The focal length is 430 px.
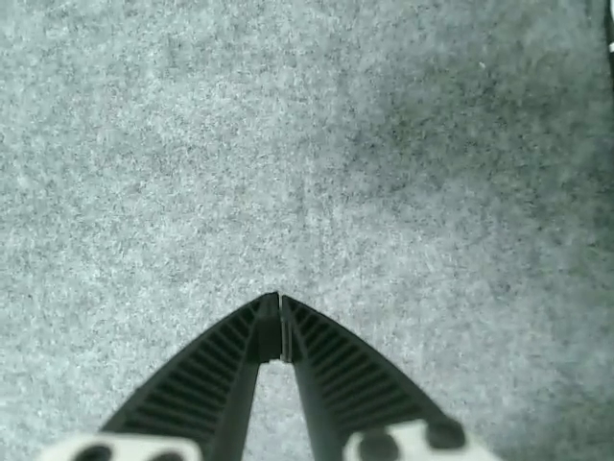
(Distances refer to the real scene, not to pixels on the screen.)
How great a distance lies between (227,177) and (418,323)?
11.1cm

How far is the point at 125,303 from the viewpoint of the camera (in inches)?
8.66

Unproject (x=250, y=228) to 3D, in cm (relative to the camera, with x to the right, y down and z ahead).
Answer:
(-2.6, -0.2, 20.3)

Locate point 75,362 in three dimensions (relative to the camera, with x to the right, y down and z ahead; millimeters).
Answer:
(-121, 69, 229)

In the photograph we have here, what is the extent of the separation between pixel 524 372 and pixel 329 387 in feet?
0.47

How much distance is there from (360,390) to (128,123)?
0.553 ft

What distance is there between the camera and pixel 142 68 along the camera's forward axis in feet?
0.65

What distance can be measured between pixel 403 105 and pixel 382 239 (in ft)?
0.19

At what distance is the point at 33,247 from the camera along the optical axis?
22.1 cm

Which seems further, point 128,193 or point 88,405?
point 88,405

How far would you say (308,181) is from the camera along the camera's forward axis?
0.20 metres

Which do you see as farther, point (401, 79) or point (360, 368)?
point (401, 79)

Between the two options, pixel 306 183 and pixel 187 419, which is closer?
pixel 187 419

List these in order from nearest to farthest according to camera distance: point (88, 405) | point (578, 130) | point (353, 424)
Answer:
1. point (353, 424)
2. point (578, 130)
3. point (88, 405)

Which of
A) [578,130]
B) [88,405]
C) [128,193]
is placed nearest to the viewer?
[578,130]

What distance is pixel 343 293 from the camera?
0.20 metres

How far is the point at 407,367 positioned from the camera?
0.20 meters

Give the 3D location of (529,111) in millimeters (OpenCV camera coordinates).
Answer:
(92, -49, 179)

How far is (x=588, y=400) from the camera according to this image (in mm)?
197

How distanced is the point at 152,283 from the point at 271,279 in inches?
2.39

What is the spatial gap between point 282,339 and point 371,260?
0.09 meters

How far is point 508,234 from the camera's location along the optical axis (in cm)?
18.9

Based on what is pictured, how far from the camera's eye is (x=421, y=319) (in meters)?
0.20
